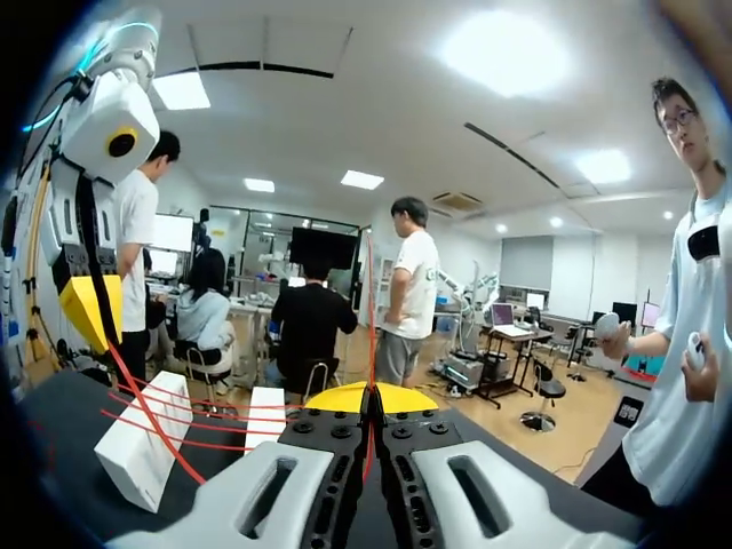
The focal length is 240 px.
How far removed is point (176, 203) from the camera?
307.9 cm

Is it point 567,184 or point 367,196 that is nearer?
point 567,184

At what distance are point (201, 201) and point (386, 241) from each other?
4.260m

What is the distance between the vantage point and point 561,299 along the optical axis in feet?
12.778

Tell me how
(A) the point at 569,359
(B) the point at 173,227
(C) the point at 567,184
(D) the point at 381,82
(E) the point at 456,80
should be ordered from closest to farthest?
1. (E) the point at 456,80
2. (D) the point at 381,82
3. (B) the point at 173,227
4. (C) the point at 567,184
5. (A) the point at 569,359

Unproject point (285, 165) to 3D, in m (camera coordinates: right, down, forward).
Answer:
(-1.336, -1.760, 3.241)

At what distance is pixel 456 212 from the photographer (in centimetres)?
445.0

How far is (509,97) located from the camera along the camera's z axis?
1.240 m

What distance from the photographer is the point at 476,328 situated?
104.95 inches

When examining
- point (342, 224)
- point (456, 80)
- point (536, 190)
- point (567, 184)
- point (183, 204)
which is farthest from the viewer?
point (342, 224)

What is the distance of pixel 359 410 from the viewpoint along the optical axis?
7.8cm

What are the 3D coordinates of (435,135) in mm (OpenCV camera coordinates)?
(648, -1486, 2106)

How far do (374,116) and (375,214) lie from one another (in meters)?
3.151

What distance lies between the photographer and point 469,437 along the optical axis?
1.500 ft

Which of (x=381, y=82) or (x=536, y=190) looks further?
(x=536, y=190)

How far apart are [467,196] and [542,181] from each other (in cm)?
136.7

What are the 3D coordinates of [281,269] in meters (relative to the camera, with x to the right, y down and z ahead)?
(-1.220, -0.141, 3.100)

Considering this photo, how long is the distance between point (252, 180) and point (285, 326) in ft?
11.939

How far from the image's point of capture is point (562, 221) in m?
3.319

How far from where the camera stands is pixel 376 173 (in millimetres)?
3310

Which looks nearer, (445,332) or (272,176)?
(272,176)

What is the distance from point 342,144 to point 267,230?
2.875 meters

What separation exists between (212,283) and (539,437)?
8.593 ft
